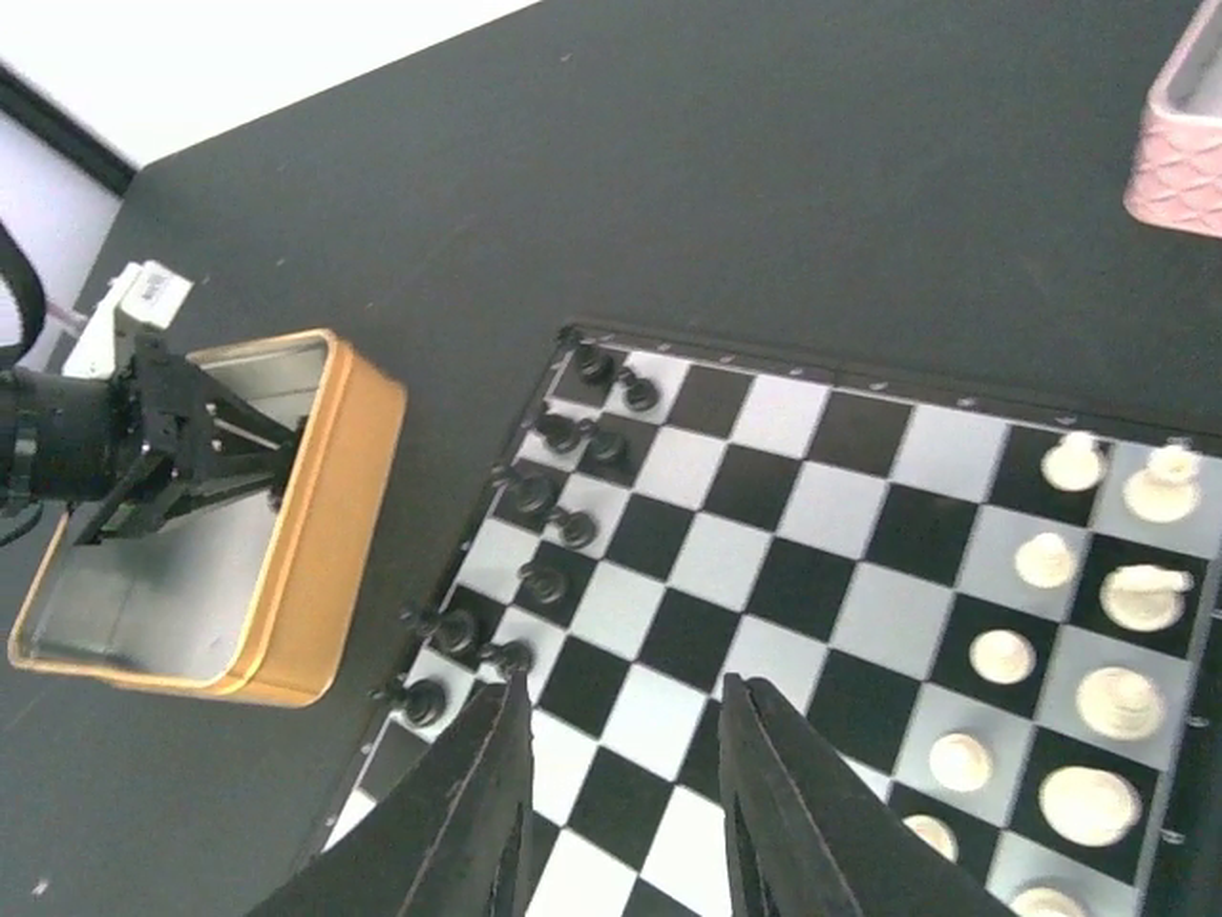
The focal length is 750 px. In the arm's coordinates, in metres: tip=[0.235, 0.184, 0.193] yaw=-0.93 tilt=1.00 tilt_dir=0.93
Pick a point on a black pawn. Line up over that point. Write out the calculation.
Black pawn: pixel (638, 390)
Spot straight below the gripper: (852, 803)
Error right in the picture ≈ -0.061 m
Error up in the picture ≈ 0.160 m
Picture right, in the arm's axes = (cos(yaw), sin(yaw)) = (cos(-0.93), sin(-0.93)) = (0.598, -0.802)
Picture up, in the arm's axes = (-sin(yaw), cos(yaw)) = (0.802, 0.598)
Move = error right * picture right + error up * picture up = -0.061 * (0.598, -0.802) + 0.160 * (0.802, 0.598) = (0.092, 0.145) m
New position = tip + move = (0.235, 0.184) + (0.092, 0.145) = (0.327, 0.329) m
Length of the move = sqrt(0.092^2 + 0.145^2) = 0.172 m
Lined up to begin with (within 0.02 m)? 0.172 >= 0.02, so no
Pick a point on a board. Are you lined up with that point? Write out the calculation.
Board: pixel (816, 520)
Spot straight below the gripper: (852, 803)
Error right in the picture ≈ 0.003 m
Error up in the picture ≈ 0.094 m
Picture right, in the arm's axes = (cos(yaw), sin(yaw)) = (cos(-0.93), sin(-0.93)) = (0.598, -0.802)
Picture up, in the arm's axes = (-sin(yaw), cos(yaw)) = (0.802, 0.598)
Move = error right * picture right + error up * picture up = 0.003 * (0.598, -0.802) + 0.094 * (0.802, 0.598) = (0.077, 0.054) m
New position = tip + move = (0.235, 0.184) + (0.077, 0.054) = (0.312, 0.238) m
Length of the move = sqrt(0.077^2 + 0.054^2) = 0.094 m
Lined up (within 0.02 m)? 0.094 >= 0.02, so no
